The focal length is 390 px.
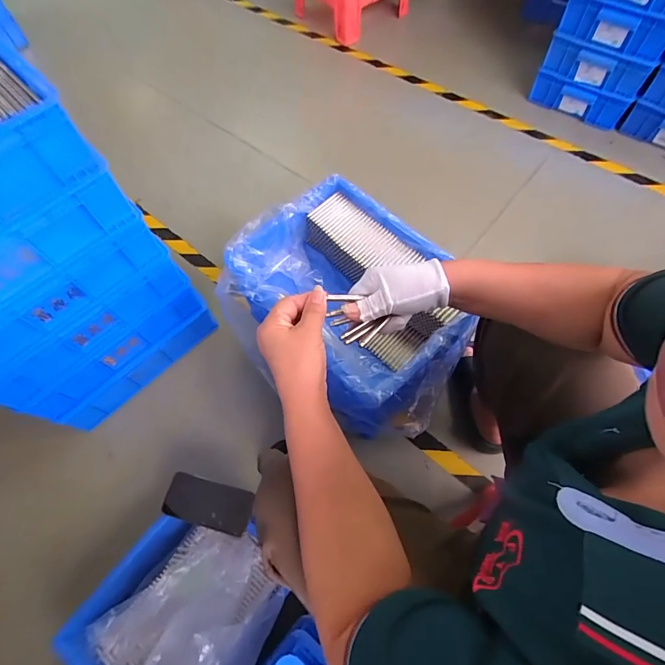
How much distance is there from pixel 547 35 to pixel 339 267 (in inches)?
57.28

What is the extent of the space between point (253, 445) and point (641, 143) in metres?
1.446

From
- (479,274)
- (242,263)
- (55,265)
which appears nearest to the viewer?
(479,274)

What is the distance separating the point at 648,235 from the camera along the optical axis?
1.104m

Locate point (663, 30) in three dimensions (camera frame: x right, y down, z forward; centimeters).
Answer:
(84.8, -77.5, 100.0)

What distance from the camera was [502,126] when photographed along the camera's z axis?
1.293 meters

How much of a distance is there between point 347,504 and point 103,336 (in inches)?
25.51

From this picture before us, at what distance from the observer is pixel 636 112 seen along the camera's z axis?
1.151 meters

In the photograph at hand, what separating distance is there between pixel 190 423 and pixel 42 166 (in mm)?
667

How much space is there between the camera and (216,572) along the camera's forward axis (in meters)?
0.660

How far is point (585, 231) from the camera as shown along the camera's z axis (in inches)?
44.54

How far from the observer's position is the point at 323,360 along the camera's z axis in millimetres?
376

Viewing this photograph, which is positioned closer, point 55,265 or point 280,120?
point 55,265

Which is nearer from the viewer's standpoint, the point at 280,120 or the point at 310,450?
the point at 310,450

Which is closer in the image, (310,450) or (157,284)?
(310,450)

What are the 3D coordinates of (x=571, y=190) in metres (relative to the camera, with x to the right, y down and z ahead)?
(0.691, -0.409, 1.125)

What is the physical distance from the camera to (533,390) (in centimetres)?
49.5

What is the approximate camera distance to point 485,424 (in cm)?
78.4

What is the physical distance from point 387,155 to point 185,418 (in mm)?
1156

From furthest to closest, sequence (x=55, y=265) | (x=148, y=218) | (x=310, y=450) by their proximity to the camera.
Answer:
(x=148, y=218), (x=55, y=265), (x=310, y=450)

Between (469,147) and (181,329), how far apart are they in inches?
45.59

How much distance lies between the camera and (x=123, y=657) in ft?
2.084

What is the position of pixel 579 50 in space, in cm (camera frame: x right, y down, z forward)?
(72.3, -82.4, 114.1)
